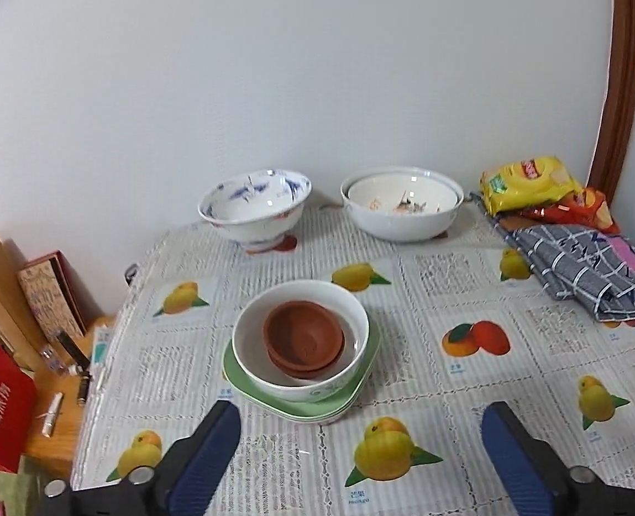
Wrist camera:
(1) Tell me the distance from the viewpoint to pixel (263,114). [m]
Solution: around 0.547 m
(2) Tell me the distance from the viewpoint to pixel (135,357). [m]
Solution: around 0.377 m
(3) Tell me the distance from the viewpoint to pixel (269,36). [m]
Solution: around 0.469 m
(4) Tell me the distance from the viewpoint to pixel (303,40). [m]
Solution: around 0.478 m
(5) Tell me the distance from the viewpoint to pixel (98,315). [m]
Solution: around 0.744 m
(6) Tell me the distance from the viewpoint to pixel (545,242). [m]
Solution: around 0.405 m
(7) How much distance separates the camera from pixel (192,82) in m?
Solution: around 0.500 m
